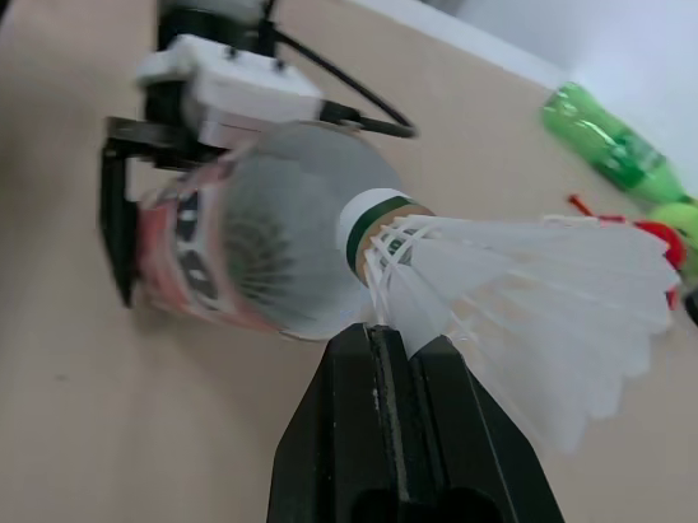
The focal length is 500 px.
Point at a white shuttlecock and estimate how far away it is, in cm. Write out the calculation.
Location: (534, 280)
Endpoints: (375, 305), (648, 346)
Span in the image = √((648 - 375)² + (346 - 305)²) = 276 px
True span ≈ 5.3 cm
Depth = focal length × true span / span in the image = 500 × 5.3 / 276 = 9.6 cm
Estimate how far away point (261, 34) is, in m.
0.246
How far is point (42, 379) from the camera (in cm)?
21.5
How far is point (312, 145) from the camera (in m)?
0.143
